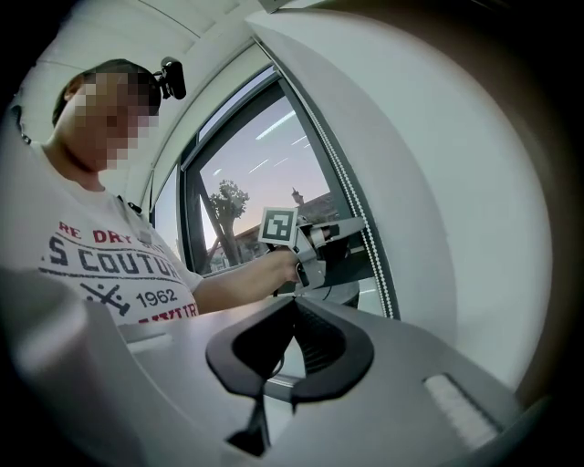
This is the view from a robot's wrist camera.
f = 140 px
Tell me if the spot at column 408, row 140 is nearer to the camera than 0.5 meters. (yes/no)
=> Yes.
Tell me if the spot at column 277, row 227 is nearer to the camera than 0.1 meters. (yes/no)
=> No.
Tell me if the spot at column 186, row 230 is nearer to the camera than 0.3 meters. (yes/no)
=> No.
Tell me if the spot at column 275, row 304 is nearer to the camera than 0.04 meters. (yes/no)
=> No.
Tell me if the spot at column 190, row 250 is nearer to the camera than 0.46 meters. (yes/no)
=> No.
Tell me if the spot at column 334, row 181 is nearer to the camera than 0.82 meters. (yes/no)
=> Yes.
